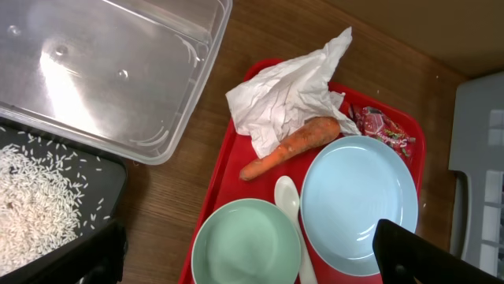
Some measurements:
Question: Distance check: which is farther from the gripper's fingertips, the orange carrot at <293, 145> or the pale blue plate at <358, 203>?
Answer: the pale blue plate

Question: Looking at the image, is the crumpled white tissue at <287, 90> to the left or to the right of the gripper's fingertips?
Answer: right

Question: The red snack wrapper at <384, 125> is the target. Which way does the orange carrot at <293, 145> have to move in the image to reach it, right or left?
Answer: right

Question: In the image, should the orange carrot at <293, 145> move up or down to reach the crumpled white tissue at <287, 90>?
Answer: up

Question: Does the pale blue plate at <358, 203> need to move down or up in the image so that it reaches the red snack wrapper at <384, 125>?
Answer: up

